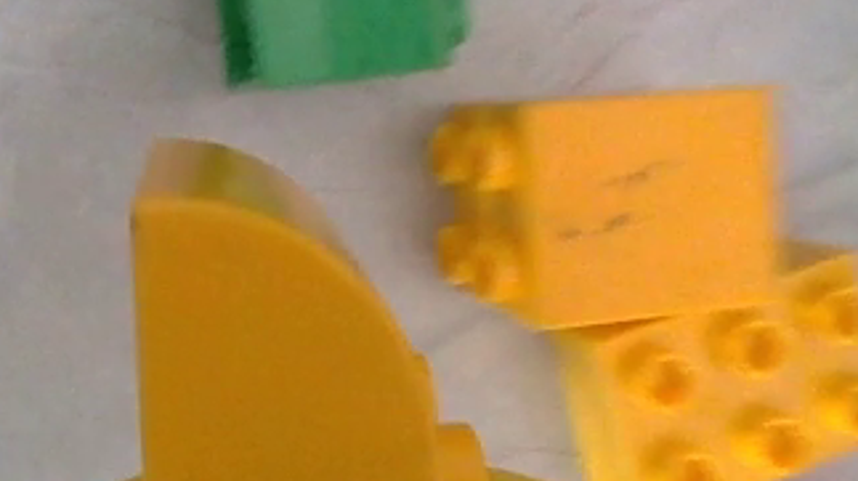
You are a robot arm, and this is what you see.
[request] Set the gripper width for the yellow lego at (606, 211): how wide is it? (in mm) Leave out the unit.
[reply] 31
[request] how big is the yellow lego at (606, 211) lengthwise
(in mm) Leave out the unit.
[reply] 47
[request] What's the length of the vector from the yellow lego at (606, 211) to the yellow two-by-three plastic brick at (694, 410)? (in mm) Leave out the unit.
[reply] 40
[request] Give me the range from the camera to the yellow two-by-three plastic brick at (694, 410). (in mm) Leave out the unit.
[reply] 160
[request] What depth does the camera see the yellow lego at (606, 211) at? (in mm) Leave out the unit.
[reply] 144
